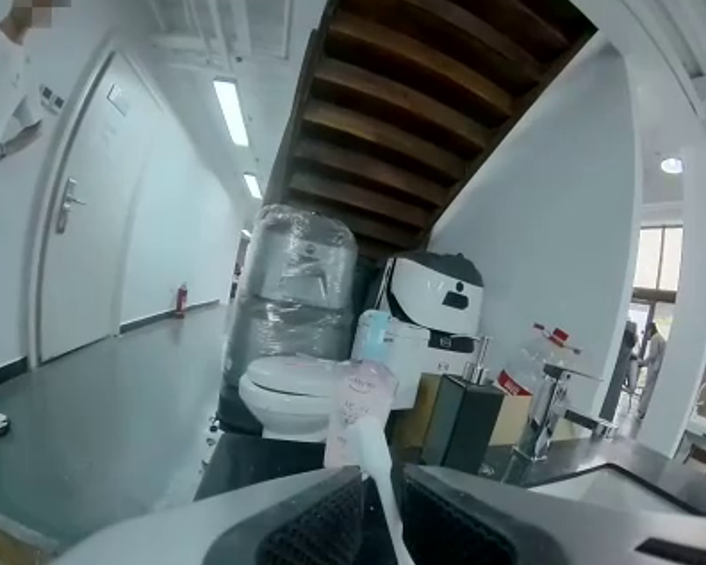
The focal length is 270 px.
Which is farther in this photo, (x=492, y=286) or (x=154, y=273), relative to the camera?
(x=154, y=273)

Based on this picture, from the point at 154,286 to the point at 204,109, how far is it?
205.9 centimetres

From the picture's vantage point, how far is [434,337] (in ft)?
4.275

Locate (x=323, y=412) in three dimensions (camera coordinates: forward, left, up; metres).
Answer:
(0.813, 0.104, -0.425)

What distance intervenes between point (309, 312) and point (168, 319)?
2821 mm

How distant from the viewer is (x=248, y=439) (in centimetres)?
29.9

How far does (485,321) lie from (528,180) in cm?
90.6

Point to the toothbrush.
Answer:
(377, 448)

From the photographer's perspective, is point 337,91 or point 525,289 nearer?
point 525,289

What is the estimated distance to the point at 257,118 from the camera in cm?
291.4

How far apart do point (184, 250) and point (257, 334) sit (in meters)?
2.930

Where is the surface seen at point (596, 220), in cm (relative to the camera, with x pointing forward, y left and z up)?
(93.4, -107.0, 32.8)

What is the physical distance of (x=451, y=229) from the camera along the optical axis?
6.967ft

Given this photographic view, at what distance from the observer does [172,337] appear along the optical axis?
2633 millimetres

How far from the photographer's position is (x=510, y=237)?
145.2 centimetres

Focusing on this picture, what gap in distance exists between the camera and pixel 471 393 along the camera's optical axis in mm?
260

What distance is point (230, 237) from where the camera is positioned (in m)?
5.222

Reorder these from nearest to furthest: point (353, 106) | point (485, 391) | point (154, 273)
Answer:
point (485, 391) → point (353, 106) → point (154, 273)
